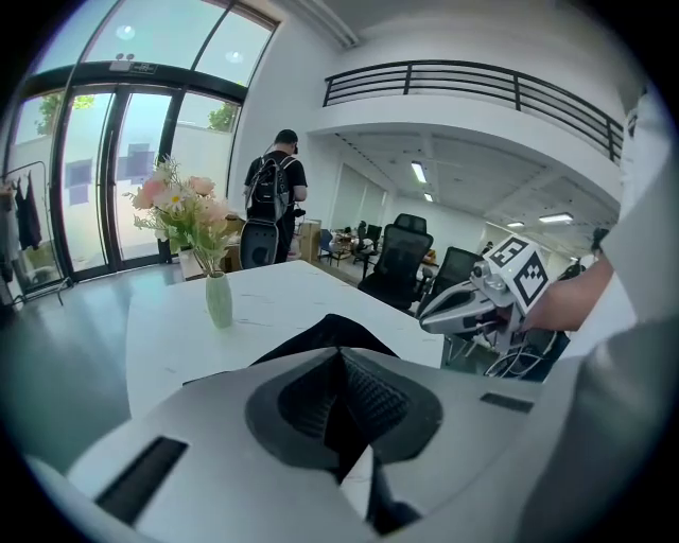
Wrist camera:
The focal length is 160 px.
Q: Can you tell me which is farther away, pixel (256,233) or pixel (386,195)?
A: pixel (386,195)
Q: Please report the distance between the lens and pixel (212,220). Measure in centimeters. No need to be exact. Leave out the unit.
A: 22
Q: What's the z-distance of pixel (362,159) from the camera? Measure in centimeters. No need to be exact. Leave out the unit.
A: 387
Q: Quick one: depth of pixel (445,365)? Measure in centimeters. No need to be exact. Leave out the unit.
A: 120
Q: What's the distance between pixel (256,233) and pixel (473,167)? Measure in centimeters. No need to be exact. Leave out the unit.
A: 380
